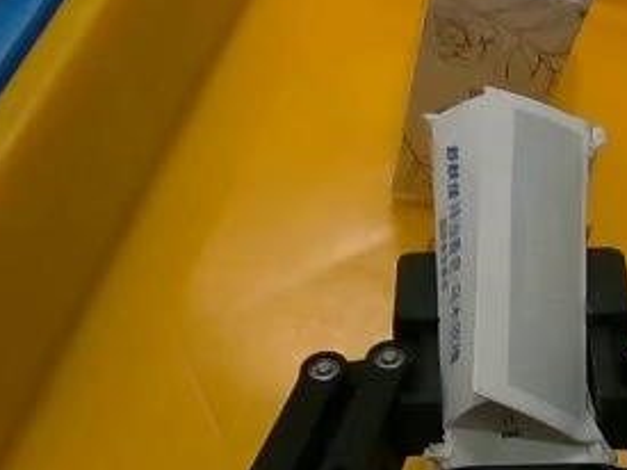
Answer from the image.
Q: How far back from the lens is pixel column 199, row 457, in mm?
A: It's 241 millimeters away.
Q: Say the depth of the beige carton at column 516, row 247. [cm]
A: I'd say 15.0 centimeters.
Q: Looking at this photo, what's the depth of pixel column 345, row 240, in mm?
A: 266 millimeters from the camera.
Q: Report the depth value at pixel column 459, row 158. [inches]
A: Maybe 6.2 inches.
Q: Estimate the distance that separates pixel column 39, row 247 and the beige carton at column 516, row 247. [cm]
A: Approximately 12.9 centimeters.
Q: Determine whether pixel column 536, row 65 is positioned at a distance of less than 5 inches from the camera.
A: No
